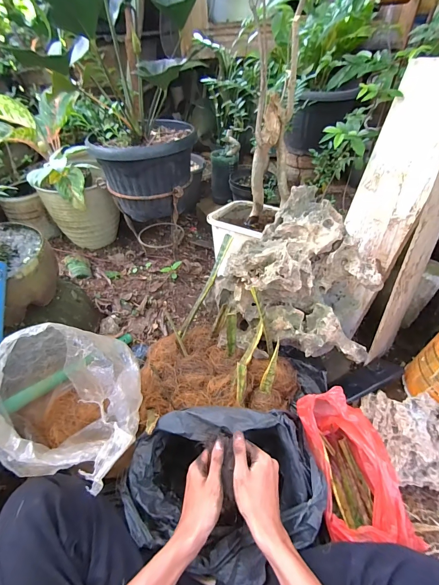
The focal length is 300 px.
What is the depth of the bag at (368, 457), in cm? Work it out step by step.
Endpoints: (337, 386), (408, 547)
Real size: about 30.9 cm
Size in pixels = sqrt((408 - 337)^2 + (547 - 386)^2) = 176 px
Distance = focal length * real size / size in pixels = 300 * 30.9 / 176 = 52.7 cm
